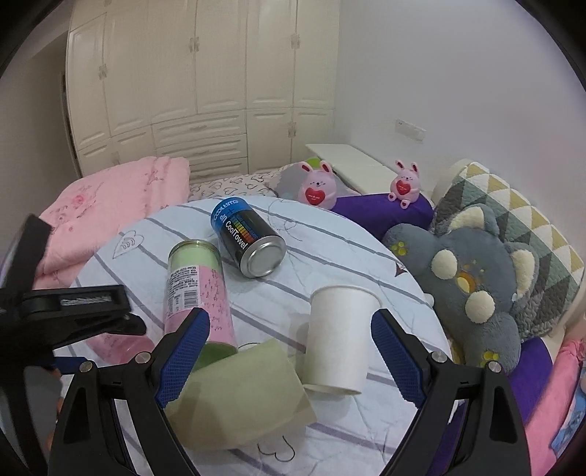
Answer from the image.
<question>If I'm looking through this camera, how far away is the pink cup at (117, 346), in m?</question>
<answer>about 0.146 metres</answer>
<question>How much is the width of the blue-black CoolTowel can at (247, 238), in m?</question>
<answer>about 0.060 metres</answer>
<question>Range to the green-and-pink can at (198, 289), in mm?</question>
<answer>about 190 millimetres</answer>
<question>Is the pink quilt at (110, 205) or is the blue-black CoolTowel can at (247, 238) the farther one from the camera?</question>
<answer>the pink quilt</answer>
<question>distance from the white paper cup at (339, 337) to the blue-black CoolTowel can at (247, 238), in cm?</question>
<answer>about 14.8 centimetres</answer>
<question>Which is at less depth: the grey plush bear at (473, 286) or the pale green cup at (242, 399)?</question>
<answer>the pale green cup</answer>
